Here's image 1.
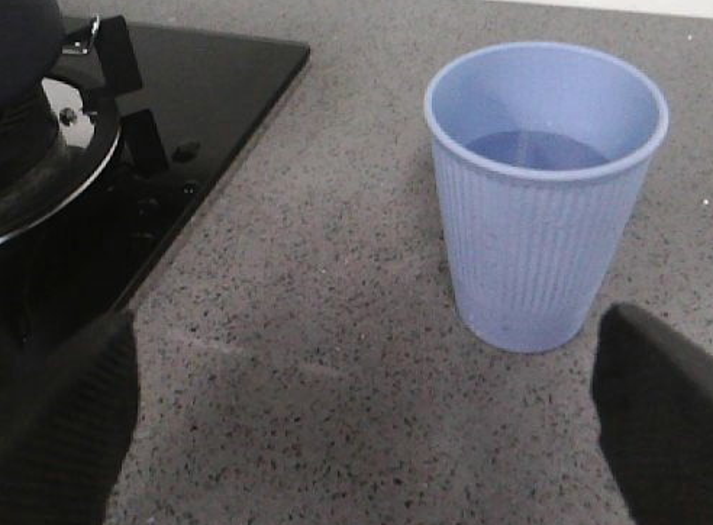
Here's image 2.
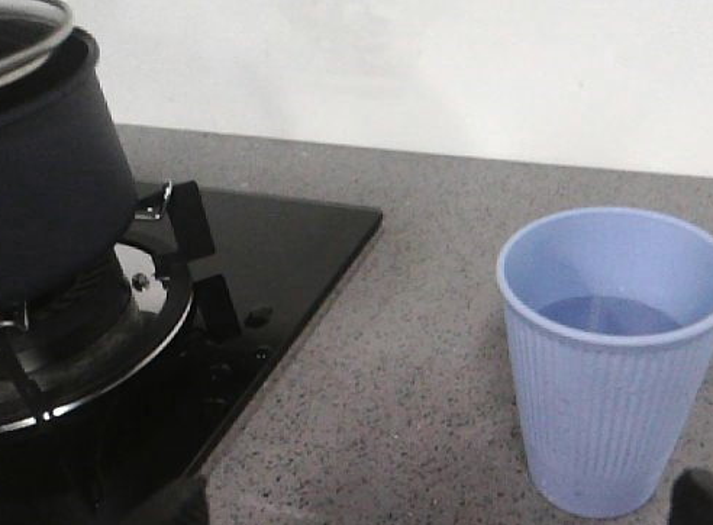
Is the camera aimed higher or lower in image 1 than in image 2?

lower

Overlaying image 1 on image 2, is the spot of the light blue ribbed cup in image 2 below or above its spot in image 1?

below

